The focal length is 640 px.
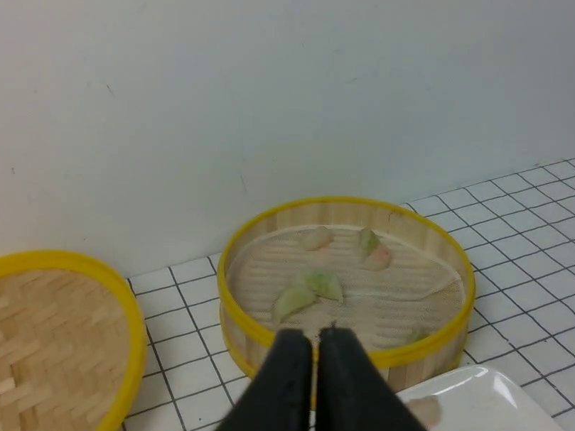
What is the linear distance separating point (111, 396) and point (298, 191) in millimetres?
342

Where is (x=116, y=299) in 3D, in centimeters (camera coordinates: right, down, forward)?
(-16.0, 7.8, 60.3)

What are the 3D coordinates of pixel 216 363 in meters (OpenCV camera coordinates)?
(-0.070, 0.146, 0.633)

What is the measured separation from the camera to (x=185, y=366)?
2.072ft

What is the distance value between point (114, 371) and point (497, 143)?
60.1 centimetres

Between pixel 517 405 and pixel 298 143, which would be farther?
pixel 298 143

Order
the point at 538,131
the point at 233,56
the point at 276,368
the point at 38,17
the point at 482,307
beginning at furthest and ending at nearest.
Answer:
the point at 538,131 → the point at 482,307 → the point at 233,56 → the point at 38,17 → the point at 276,368

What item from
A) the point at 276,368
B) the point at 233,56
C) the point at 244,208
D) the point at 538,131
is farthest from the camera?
the point at 538,131

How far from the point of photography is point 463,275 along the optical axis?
657mm

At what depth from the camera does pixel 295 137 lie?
73.5 centimetres

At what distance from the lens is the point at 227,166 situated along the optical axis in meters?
0.72

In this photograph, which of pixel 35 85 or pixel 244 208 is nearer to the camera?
pixel 35 85

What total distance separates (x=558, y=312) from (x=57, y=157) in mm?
546

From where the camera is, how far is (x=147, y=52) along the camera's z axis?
1.993 ft

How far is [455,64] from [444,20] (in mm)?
63

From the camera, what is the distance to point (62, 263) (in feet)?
2.11

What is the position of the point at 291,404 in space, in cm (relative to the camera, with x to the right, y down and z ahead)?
(0.1, 2.6, 8.7)

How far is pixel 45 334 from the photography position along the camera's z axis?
0.61m

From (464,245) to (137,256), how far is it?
1.298ft

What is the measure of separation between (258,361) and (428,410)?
6.25 inches

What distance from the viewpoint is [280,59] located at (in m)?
0.67

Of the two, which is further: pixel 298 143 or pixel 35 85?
pixel 298 143

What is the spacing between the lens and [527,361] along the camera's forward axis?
2.083 ft
